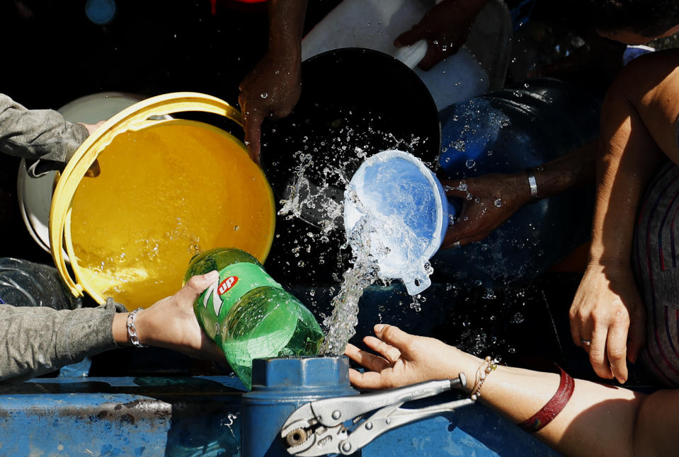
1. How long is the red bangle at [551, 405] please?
7.9 centimetres.
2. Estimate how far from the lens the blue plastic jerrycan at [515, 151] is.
135.4 centimetres.
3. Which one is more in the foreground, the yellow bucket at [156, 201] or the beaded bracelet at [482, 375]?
The beaded bracelet.
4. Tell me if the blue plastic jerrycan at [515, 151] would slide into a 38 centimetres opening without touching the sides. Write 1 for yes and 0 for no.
1
